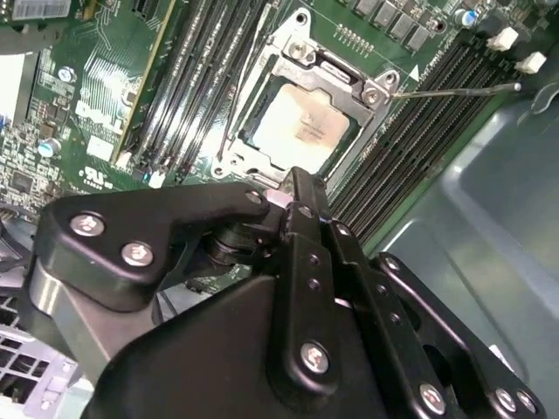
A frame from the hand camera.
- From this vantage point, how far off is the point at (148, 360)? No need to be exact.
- approximately 5 cm
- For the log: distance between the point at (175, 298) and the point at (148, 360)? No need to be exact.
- approximately 24 cm
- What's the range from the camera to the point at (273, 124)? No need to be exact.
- approximately 19 cm
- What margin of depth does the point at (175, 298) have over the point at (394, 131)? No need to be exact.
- approximately 8 cm
